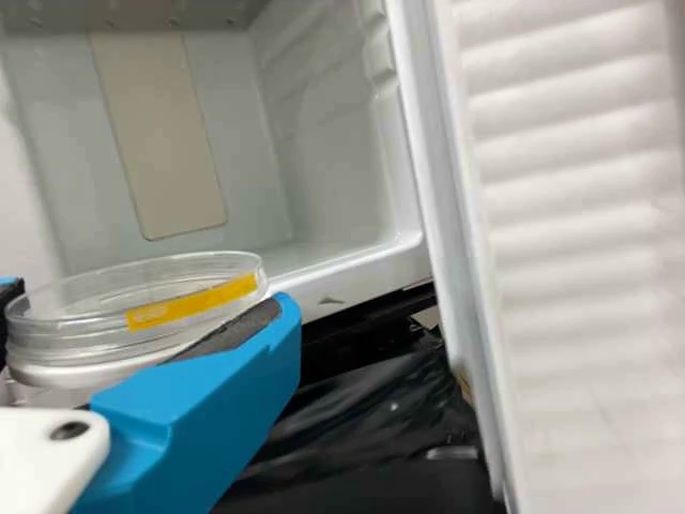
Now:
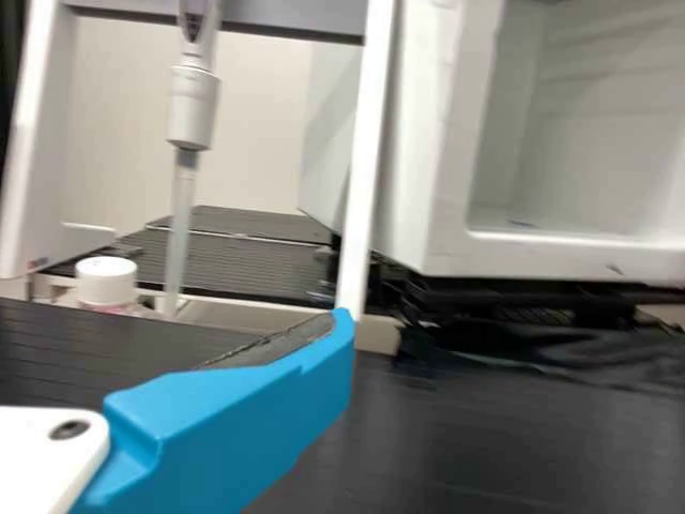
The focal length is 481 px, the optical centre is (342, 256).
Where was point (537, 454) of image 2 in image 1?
out of view
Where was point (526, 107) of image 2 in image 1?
[269, 135]
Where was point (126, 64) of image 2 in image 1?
out of view
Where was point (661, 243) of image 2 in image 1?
[385, 250]
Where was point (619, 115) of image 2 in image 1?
[329, 120]
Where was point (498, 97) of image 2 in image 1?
[232, 135]
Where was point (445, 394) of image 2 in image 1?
out of view
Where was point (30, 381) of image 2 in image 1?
out of view
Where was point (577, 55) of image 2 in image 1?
[284, 69]
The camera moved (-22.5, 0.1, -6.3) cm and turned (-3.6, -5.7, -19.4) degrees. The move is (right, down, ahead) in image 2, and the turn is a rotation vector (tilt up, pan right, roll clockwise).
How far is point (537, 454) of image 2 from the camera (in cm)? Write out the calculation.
Match in image 1: out of view, so can't triangulate
Depth: about 24.2 cm
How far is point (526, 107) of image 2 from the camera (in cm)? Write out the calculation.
Match in image 1: (269, 135)
Lens distortion: small
Corrected for the turn = (269, 135) rotated by (3.6, 5.7, 19.4) degrees = (365, 94)
Disparity in x = 365 - 526 = -161 px
Pixels from centre = 365 - 342 = 23 px
Depth = (focal length * move right - pixels from centre * move ahead) / disparity = (481 * (-22.5) - 23 * (-6.3)) / (-161) = (-10822.5 - (-144.9)) / (-161) = -10677.6 / (-161) = 66.3 cm
